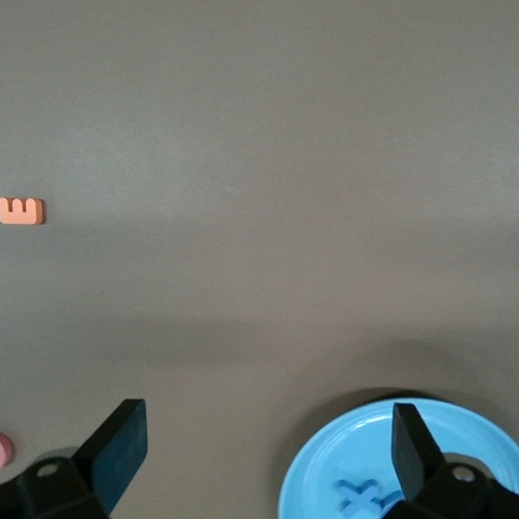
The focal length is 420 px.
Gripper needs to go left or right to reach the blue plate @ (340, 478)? Right
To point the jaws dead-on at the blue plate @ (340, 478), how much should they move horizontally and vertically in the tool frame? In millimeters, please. Right: 45 millimeters; down: 126 millimeters
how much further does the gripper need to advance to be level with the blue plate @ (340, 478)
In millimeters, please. Around 163 millimeters
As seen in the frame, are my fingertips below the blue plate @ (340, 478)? No
